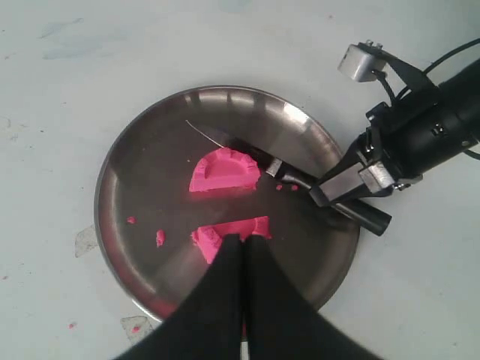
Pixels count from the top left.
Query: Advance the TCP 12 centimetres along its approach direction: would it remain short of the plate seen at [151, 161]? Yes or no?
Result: Yes
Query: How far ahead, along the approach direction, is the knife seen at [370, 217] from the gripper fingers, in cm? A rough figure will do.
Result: 20
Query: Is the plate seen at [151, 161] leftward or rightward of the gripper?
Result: left
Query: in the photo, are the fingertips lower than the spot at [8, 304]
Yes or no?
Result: No
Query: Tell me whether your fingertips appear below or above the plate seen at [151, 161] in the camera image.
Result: Below
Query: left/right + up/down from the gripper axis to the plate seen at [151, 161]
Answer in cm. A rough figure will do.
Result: 9 to the left, then 6 down
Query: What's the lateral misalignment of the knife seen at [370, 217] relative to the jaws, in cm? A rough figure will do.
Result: 12 to the right
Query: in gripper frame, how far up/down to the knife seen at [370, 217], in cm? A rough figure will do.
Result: 10 down
